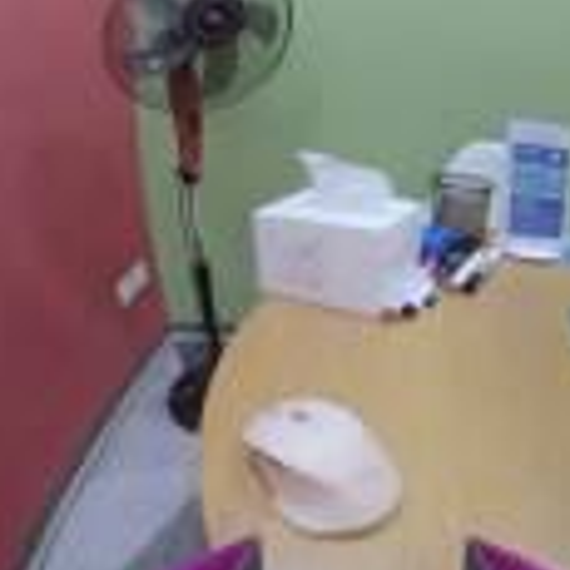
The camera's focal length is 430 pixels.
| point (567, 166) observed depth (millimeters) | 490 |
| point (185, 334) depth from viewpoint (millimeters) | 1806 |
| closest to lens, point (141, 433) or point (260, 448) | point (260, 448) |
